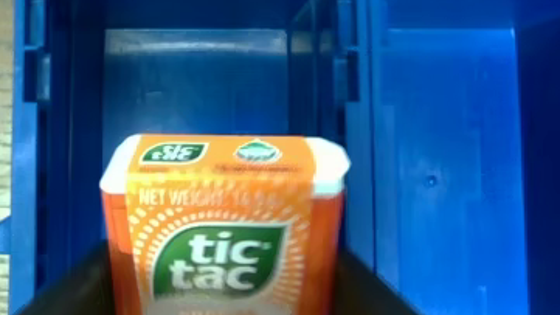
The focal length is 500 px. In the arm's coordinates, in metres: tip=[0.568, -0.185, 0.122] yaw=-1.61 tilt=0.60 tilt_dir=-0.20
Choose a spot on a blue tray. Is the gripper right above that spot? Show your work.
Blue tray: at (497, 69)
Going straight down, the gripper lands at: (213, 274)
Error right in the image ~ 0.130 m
Error up in the image ~ 0.062 m
Image right, in the arm's axes = (cos(yaw), sin(yaw)) = (cos(-1.61), sin(-1.61)) = (-0.039, -0.999)
Image up, in the arm's axes = (-sin(yaw), cos(yaw)) = (0.999, -0.039)
Move = error right * image right + error up * image up = 0.130 * (-0.039, -0.999) + 0.062 * (0.999, -0.039) = (0.057, -0.132) m
Target = tip + move = (0.568, -0.185) + (0.057, -0.132) = (0.625, -0.317) m
Length of the move = sqrt(0.057**2 + (-0.132)**2) = 0.144 m
Lined up (within 0.02 m)? 0.144 >= 0.02, so no
